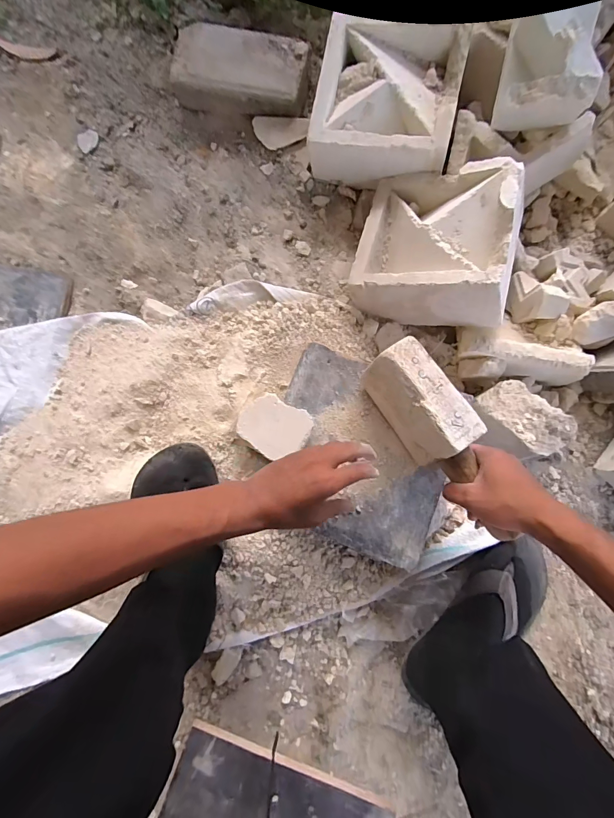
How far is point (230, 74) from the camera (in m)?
0.593
